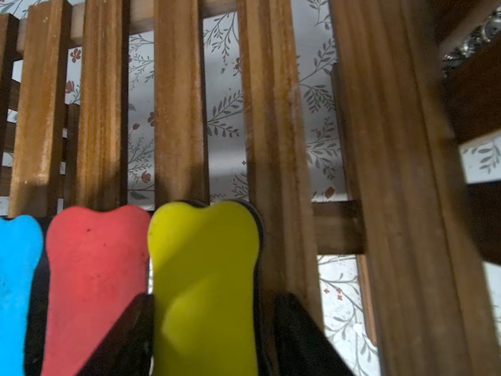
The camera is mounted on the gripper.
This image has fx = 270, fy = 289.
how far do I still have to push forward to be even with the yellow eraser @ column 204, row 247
0.006 m
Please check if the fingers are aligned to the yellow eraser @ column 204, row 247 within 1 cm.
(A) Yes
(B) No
(B) No
